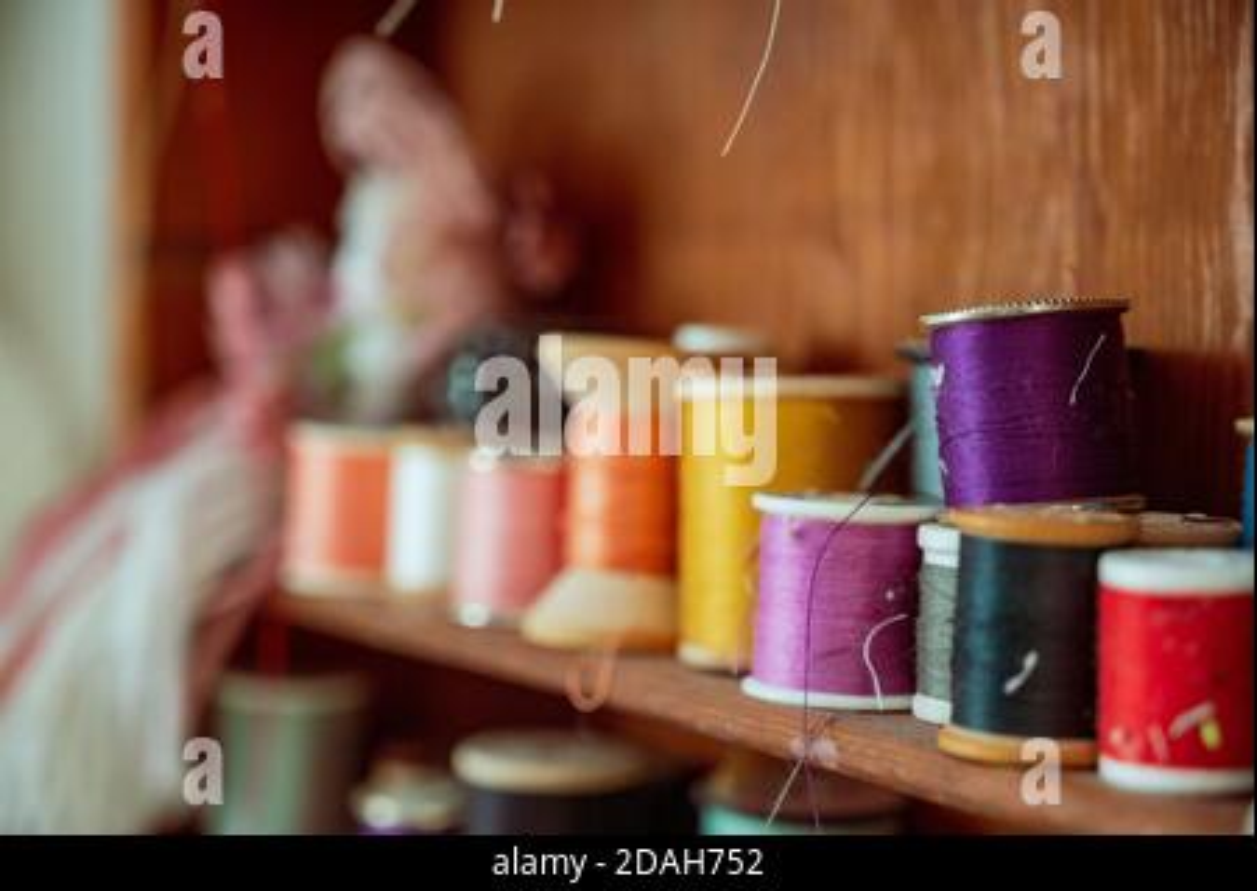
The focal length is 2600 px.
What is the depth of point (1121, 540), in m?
0.385
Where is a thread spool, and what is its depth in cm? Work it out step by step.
Position in the image: (727, 484)
Edge pixels: (680, 657), (819, 378)
Size in the image = √((819 - 680)² + (657 - 378)²) = 312 px
True size ≈ 5.4 cm
Depth = focal length · true size / size in the image = 2600 · 5.4 / 312 = 45.0 cm
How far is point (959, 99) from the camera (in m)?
0.481
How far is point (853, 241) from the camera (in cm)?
51.3
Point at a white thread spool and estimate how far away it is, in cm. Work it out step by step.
Position in the image: (425, 509)
Edge pixels: (414, 593), (434, 428)
Size in the image = √((434 - 414)² + (593 - 428)²) = 166 px
True size ≈ 3.4 cm
Depth = focal length · true size / size in the image = 2600 · 3.4 / 166 = 53.3 cm
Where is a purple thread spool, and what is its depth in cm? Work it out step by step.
Position in the image: (836, 601)
Edge pixels: (831, 708), (844, 495)
Size in the image = √((844 - 831)² + (708 - 495)²) = 213 px
True size ≈ 3.5 cm
Depth = focal length · true size / size in the image = 2600 · 3.5 / 213 = 42.7 cm
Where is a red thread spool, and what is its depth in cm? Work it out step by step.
Position in the image: (506, 537)
Edge pixels: (487, 624), (526, 459)
Size in the image = √((526 - 487)² + (624 - 459)²) = 170 px
True size ≈ 3.3 cm
Depth = focal length · true size / size in the image = 2600 · 3.3 / 170 = 50.5 cm
